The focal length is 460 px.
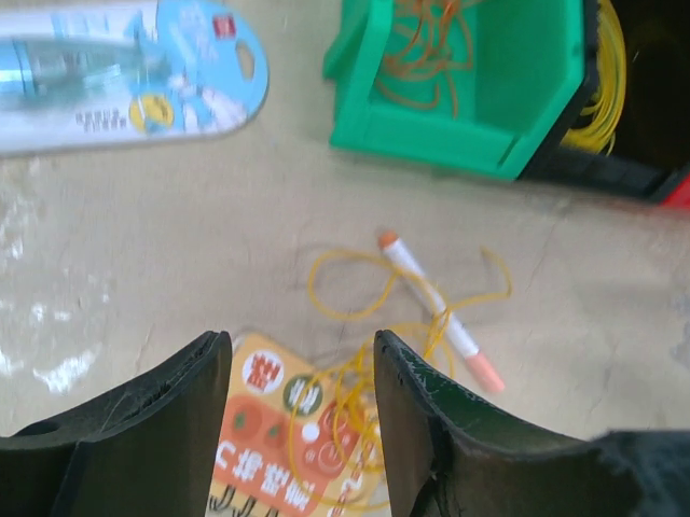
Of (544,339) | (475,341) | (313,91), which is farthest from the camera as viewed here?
(544,339)

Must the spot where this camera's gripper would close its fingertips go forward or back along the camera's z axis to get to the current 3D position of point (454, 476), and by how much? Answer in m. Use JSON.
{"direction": "back", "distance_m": 0.086}

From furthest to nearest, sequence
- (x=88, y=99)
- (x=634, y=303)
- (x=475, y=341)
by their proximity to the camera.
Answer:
(x=634, y=303) → (x=475, y=341) → (x=88, y=99)

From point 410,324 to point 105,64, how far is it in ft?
0.71

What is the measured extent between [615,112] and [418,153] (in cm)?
18.6

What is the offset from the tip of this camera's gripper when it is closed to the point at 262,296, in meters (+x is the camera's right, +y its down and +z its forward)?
(-0.031, -0.005, 0.106)

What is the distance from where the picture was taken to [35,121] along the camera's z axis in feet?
0.72

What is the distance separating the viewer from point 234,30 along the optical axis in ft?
0.85

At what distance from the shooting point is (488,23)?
12.30 inches

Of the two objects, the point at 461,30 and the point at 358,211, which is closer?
the point at 358,211

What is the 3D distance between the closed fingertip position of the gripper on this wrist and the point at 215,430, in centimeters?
3.8

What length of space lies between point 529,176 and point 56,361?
279mm

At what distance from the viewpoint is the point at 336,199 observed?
0.28 metres

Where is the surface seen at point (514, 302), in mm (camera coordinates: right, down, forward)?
(113, 29, 314)

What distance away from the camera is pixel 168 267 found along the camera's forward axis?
0.780 feet

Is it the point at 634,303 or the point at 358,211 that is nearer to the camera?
the point at 358,211

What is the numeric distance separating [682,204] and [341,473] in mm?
301

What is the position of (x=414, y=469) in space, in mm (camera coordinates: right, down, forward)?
(13, 39, 86)

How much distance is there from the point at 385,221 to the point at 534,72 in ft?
0.39

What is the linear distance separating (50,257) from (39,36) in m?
0.11

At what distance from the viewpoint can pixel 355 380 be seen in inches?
10.29

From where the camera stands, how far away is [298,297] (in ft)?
0.86

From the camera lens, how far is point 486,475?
0.05m

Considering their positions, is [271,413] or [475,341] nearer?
[271,413]

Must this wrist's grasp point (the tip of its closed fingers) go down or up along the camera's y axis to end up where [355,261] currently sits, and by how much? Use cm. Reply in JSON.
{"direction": "up", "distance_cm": 2.5}

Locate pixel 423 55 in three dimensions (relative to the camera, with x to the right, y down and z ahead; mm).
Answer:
(50, -132, 304)

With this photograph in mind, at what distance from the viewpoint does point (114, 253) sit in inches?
9.01
